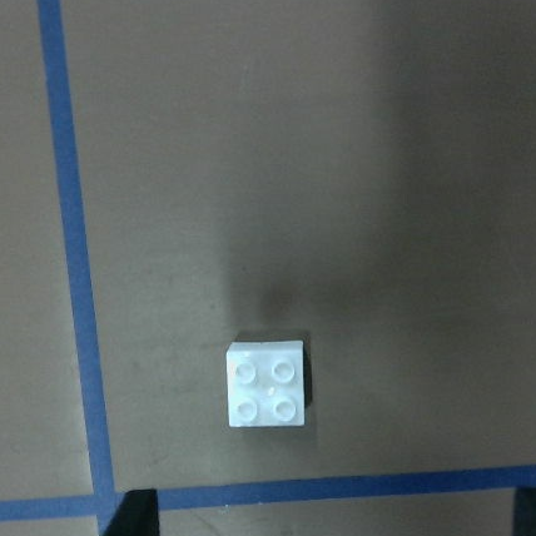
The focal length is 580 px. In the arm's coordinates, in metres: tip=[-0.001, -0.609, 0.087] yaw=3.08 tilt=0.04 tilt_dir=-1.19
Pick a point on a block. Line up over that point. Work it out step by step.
Block: pixel (263, 371)
Where the gripper would land: (327, 398)
Gap right in the picture ~ -0.027 m
Gap up in the picture ~ 0.017 m
Picture right, in the arm's axes = (cos(yaw), sin(yaw)) = (cos(3.08), sin(3.08)) = (-0.998, 0.062)
Picture up, in the arm's axes = (-sin(yaw), cos(yaw)) = (-0.062, -0.998)
Move = gap right * picture right + gap up * picture up = -0.027 * (-0.998, 0.062) + 0.017 * (-0.062, -0.998) = (0.026, -0.019) m
Goal = tip + move = (-0.001, -0.609) + (0.026, -0.019) = (0.025, -0.628) m
Distance to move = sqrt(0.026**2 + (-0.019)**2) = 0.032 m
Lined up already (within 0.02 m)? 0.032 >= 0.02, so no
